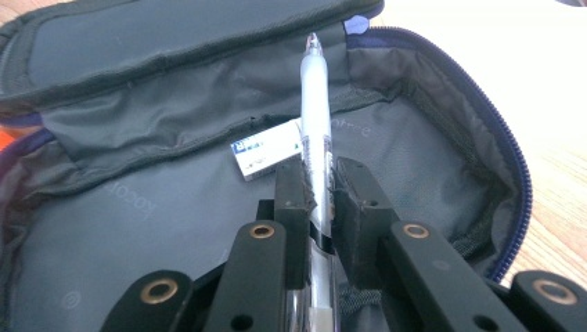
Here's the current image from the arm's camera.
Between the point at column 384, row 204 and the dark blue zipper seen at column 525, row 172, how far is it?
=> about 2.3 inches
Give me the depth of the blue printed label seen at column 267, row 155.
=> about 5.5 inches
depth check: the point at column 508, row 245 vs the point at column 371, row 115, which is farther
=> the point at column 371, row 115
Using depth, how far is the blue printed label seen at column 267, row 155 from the point at column 320, row 121?
=> about 1.3 inches
